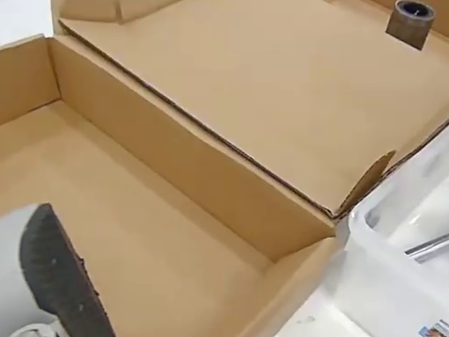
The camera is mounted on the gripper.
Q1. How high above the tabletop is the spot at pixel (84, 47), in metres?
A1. 0.065 meters

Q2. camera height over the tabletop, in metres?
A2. 0.276 meters

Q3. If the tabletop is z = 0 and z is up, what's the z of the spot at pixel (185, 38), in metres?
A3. 0.053 meters

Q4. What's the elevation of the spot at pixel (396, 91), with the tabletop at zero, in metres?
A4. 0.058 meters

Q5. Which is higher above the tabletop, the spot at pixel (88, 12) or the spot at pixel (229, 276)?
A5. the spot at pixel (88, 12)

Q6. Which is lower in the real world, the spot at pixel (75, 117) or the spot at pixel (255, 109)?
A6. the spot at pixel (75, 117)

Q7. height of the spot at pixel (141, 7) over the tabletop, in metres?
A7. 0.061 meters

